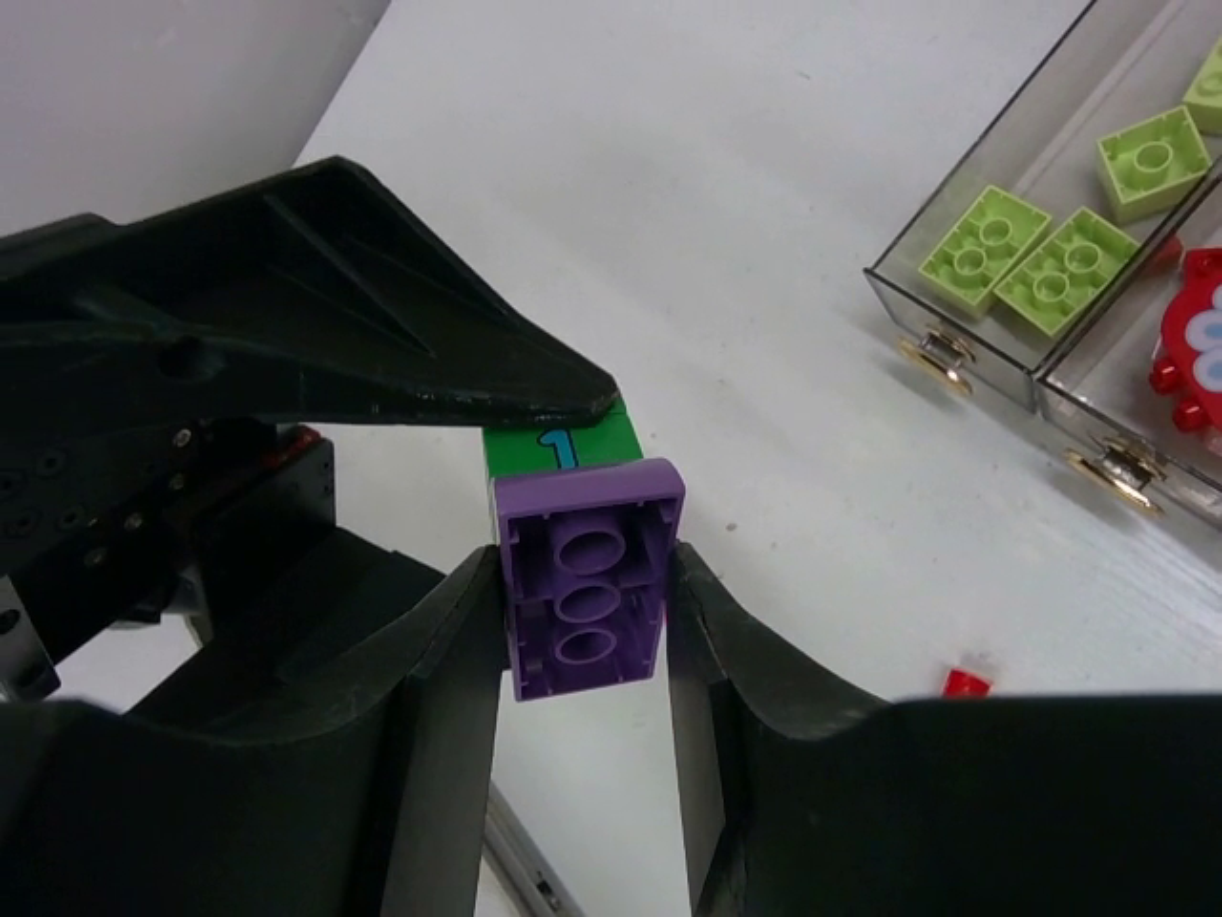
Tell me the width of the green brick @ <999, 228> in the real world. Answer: 1.2 inches.
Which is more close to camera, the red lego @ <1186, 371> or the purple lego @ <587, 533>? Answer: The purple lego.
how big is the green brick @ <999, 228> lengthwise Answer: 2.0 inches.
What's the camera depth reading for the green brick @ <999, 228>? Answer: 13.0 inches.
